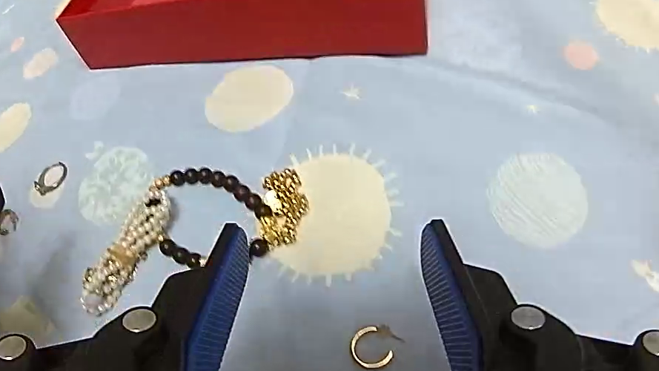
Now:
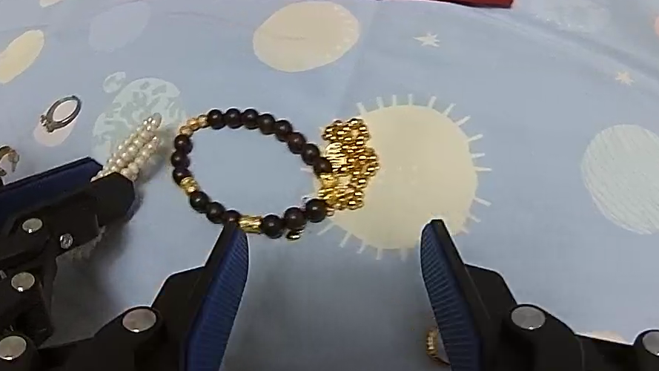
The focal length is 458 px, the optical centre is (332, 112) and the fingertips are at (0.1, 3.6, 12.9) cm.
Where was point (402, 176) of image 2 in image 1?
[328, 215]
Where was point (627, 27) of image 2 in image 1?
[538, 58]
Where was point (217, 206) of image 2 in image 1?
[182, 250]
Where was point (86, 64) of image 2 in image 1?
[69, 134]
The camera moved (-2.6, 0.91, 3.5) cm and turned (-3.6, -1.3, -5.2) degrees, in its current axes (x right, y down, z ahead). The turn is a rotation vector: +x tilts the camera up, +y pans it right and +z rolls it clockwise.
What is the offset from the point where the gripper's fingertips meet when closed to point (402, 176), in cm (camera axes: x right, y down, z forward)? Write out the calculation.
In image 1: (328, 215)
Lens distortion: small
Without the rotation = (328, 215) rotated by (3.6, 1.3, 5.2) degrees = (330, 185)
Parallax in x = 330 − 402 = -72 px
Pixels from centre = 330 − 332 = -2 px
Depth = (focal length × move right − pixels from centre × move ahead) / parallax = (458 × (-2.6) − (-2) × 3.5) / (-72) = (-1190.8 − (-7)) / (-72) = -1183.8 / (-72) = 16.4 cm
Right of the camera = (x − centre x) × depth / focal length = (402 − 332) × 16.4 / 458 = 2.5 cm
Down from the camera = (y − centre y) × depth / focal length = (176 − 112) × 16.4 / 458 = 2.3 cm
Offset = (right, down, depth) − fingertips = (2.5, 2.3, 16.4) − (0.1, 3.6, 12.9) = (2.4, -1.3, 3.5) cm
Between the fingers? no
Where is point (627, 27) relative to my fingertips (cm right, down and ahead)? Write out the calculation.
In image 1: (538, 58)
Lens distortion: too large to triangulate
Depth by eye ≈ 18.9 cm
Right of the camera ≈ 14.6 cm
Down from the camera ≈ -4.2 cm
Offset = (right, down, depth) − fingertips = (14.6, -4.2, 18.9) − (0.1, 3.6, 12.9) = (14.5, -7.8, 6.0) cm
Between the fingers? no
